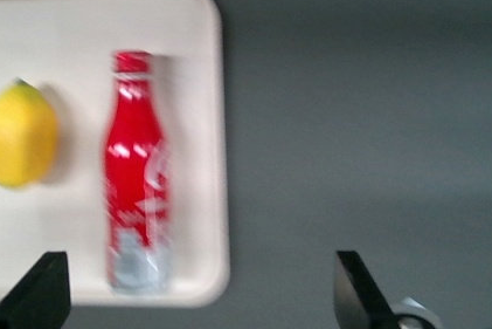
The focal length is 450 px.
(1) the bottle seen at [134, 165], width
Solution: Something like 48 millimetres.
